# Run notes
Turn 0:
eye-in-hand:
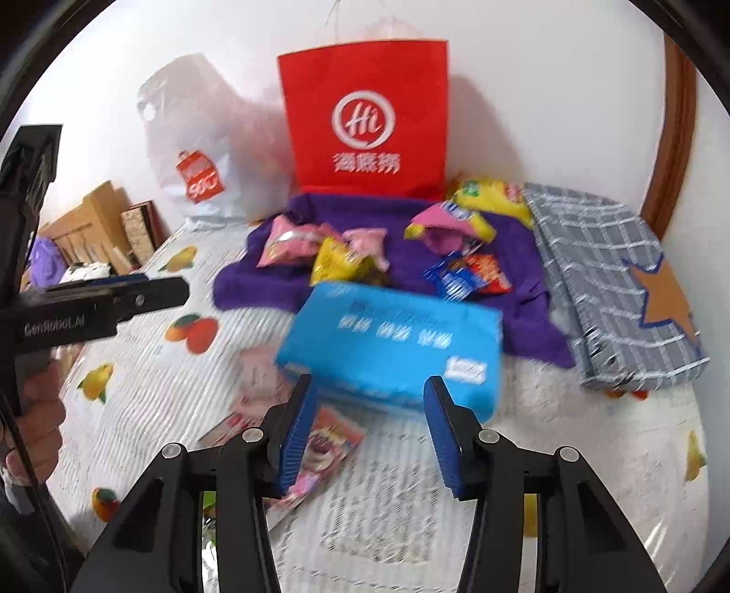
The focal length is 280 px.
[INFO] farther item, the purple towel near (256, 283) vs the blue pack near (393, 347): the purple towel
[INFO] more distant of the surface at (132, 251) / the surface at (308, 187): the surface at (132, 251)
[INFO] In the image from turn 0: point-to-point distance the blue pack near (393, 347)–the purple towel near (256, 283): 6.8 inches
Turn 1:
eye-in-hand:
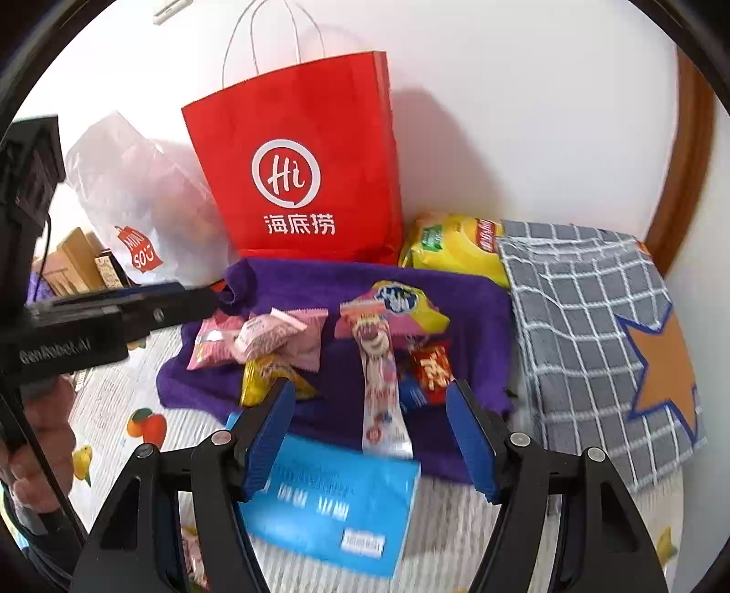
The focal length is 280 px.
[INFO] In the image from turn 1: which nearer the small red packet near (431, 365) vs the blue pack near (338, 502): the blue pack
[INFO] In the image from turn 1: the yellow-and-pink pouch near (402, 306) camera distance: 9.5 inches
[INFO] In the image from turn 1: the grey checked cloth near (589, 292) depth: 10.6 inches
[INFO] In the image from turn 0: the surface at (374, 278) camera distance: 10.7 inches
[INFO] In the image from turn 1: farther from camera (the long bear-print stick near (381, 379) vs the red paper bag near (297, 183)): the red paper bag
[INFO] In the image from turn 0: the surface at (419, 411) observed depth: 7.3 inches
